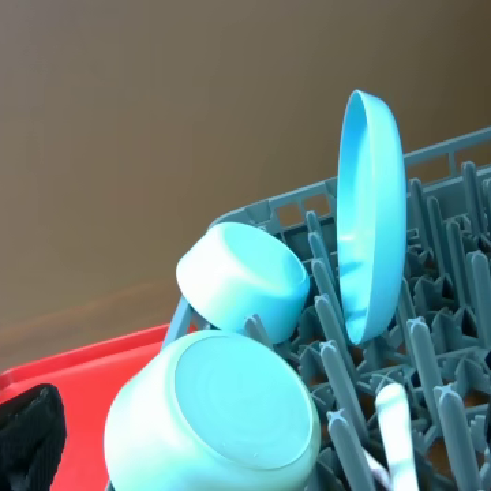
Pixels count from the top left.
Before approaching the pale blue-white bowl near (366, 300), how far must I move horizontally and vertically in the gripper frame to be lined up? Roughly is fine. 6 cm to the right, 8 cm down
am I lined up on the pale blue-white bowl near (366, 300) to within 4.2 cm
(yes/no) no
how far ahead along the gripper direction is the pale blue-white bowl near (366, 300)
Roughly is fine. about 17 cm
